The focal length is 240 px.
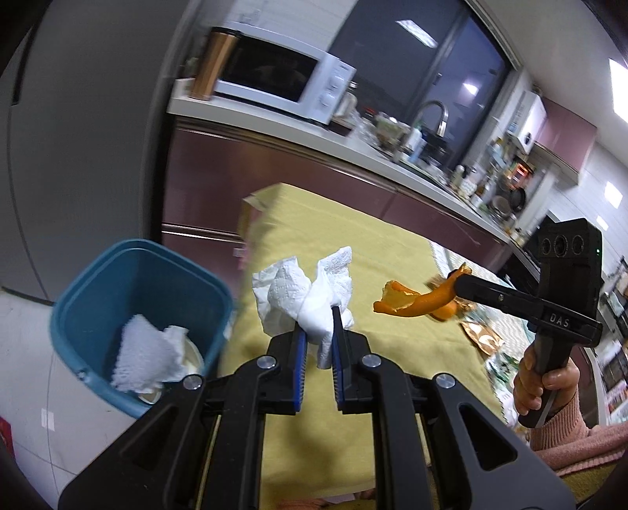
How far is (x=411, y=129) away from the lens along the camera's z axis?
3.907 ft

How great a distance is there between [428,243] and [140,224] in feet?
2.392

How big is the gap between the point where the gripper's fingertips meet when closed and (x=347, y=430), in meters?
0.109

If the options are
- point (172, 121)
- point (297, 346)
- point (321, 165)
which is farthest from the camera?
point (321, 165)

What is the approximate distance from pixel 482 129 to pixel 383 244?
197.6 cm

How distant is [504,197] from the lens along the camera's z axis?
6.004 feet

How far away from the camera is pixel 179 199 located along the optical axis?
23.49 inches

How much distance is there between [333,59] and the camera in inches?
23.01

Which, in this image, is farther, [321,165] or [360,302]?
[321,165]

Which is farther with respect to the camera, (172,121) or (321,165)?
(321,165)

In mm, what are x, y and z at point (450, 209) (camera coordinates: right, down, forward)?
(618, -204, 975)

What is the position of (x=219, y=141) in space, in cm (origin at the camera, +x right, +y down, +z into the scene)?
(-24.2, -28.3, 52.8)

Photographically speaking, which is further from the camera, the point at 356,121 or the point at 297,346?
the point at 356,121

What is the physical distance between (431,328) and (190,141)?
64.5cm

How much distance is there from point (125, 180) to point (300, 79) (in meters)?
0.596

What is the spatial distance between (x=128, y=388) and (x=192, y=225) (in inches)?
21.72

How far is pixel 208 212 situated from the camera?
65.4cm

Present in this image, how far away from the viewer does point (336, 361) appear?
3.18 inches

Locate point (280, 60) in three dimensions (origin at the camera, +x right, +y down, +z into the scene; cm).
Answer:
(-11.1, -60.9, 57.3)

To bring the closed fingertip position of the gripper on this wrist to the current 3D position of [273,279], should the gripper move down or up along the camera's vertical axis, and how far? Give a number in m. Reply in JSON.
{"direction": "up", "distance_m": 0.022}

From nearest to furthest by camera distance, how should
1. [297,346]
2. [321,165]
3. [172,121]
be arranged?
[297,346], [172,121], [321,165]

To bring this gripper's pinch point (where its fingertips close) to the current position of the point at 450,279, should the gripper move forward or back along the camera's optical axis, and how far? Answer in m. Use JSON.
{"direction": "forward", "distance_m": 0.043}

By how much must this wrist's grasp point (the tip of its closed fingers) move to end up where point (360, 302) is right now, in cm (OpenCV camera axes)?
(5.3, 2.3, 15.1)

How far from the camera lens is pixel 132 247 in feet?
0.847

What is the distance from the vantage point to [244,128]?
51.9 cm

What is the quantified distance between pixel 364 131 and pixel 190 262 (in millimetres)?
1077

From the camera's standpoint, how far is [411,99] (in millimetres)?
1236
